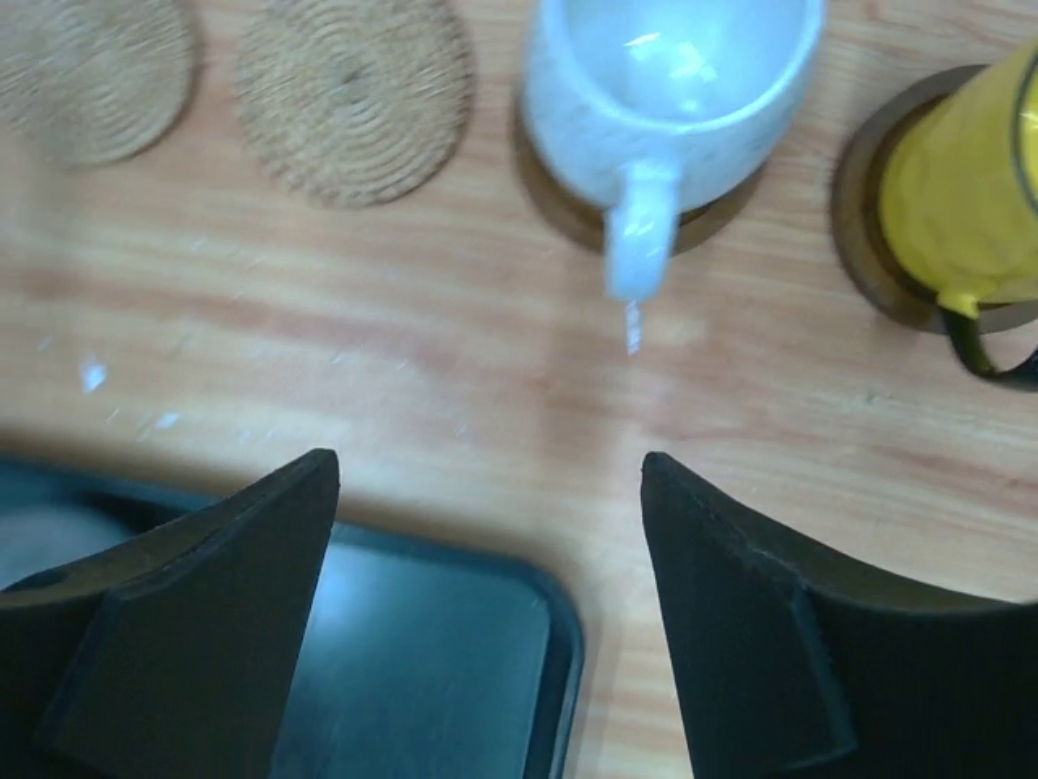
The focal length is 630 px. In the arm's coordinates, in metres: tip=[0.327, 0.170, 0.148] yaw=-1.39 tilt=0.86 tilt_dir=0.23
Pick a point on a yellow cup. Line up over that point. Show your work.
Yellow cup: at (960, 177)
Going straight down, the gripper lands at: (517, 426)
Error right in the picture: about 0.147 m
Error up in the picture: about 0.086 m
Picture right, in the arm's axes = (cos(yaw), sin(yaw)) = (cos(-1.39), sin(-1.39)) = (0.180, -0.984)
Picture up, in the arm's axes = (-sin(yaw), cos(yaw)) = (0.984, 0.180)
Move = error right * picture right + error up * picture up = 0.147 * (0.180, -0.984) + 0.086 * (0.984, 0.180) = (0.111, -0.129) m
Target = tip + move = (0.327, 0.170) + (0.111, -0.129) = (0.438, 0.041) m
Length of the move = sqrt(0.111^2 + (-0.129)^2) = 0.170 m
Already lined up (within 0.02 m)? 0.170 >= 0.02, so no
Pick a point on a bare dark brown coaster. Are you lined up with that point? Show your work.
Bare dark brown coaster: at (881, 279)
Going straight down, the gripper lands at: (517, 426)
Error right in the picture: about 0.152 m
Error up in the picture: about 0.063 m
Picture right, in the arm's axes = (cos(yaw), sin(yaw)) = (cos(-1.39), sin(-1.39)) = (0.180, -0.984)
Picture up, in the arm's axes = (-sin(yaw), cos(yaw)) = (0.984, 0.180)
Move = error right * picture right + error up * picture up = 0.152 * (0.180, -0.984) + 0.063 * (0.984, 0.180) = (0.089, -0.138) m
Target = tip + move = (0.327, 0.170) + (0.089, -0.138) = (0.416, 0.032) m
Length of the move = sqrt(0.089^2 + (-0.138)^2) = 0.164 m
Lined up (within 0.02 m)? 0.164 >= 0.02, so no
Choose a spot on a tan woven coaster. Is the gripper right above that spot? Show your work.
Tan woven coaster: at (354, 88)
Going straight down, the gripper lands at: (517, 426)
Error right in the picture: about -0.072 m
Error up in the picture: about 0.149 m
Picture right, in the arm's axes = (cos(yaw), sin(yaw)) = (cos(-1.39), sin(-1.39)) = (0.180, -0.984)
Picture up, in the arm's axes = (-sin(yaw), cos(yaw)) = (0.984, 0.180)
Move = error right * picture right + error up * picture up = -0.072 * (0.180, -0.984) + 0.149 * (0.984, 0.180) = (0.134, 0.098) m
Target = tip + move = (0.327, 0.170) + (0.134, 0.098) = (0.461, 0.268) m
Length of the move = sqrt(0.134^2 + 0.098^2) = 0.166 m
Lined up (within 0.02 m)? 0.166 >= 0.02, so no
